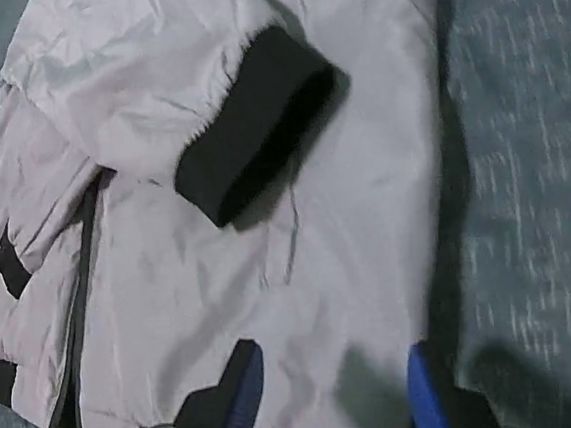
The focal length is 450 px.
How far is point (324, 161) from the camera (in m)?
0.199
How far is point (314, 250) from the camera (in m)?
0.189
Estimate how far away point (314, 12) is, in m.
0.222
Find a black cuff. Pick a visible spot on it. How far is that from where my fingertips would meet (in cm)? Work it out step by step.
Where the fingertips would meet: at (337, 362), depth ≈ 12.9 cm
Black cuff: at (284, 82), depth ≈ 19.8 cm
Ahead = object depth − fingertip depth = 19.8 − 12.9 = 6.9 cm
Right of the fingertips ≈ -2.3 cm
Down from the fingertips ≈ -10.7 cm
Total distance = √(ahead² + right² + down²) = √(6.9² + (-2.3)² + (-10.7)²) = 12.9 cm
